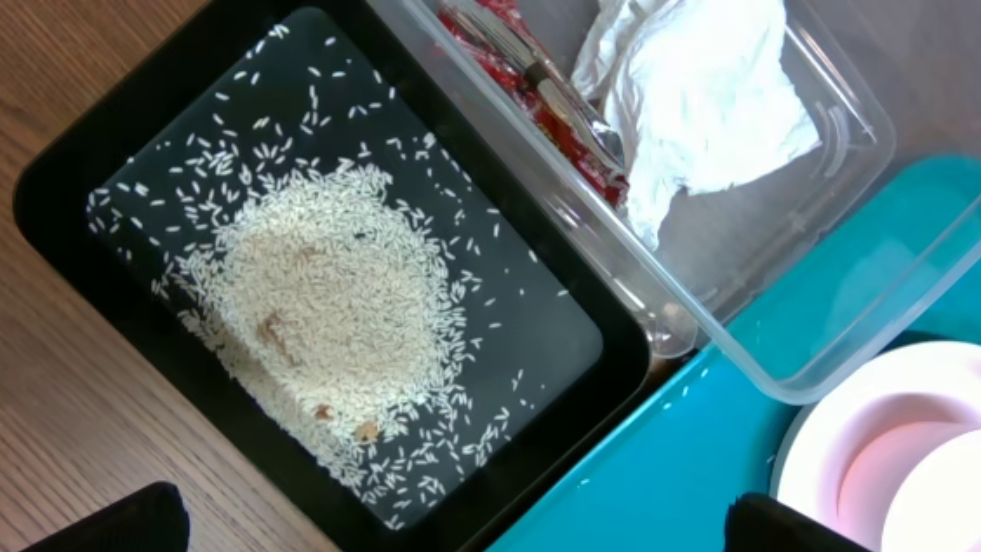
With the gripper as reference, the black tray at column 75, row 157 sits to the left.
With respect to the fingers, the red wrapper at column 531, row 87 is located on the right.
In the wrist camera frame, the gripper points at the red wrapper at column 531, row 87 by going up.
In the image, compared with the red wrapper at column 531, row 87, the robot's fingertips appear lower.
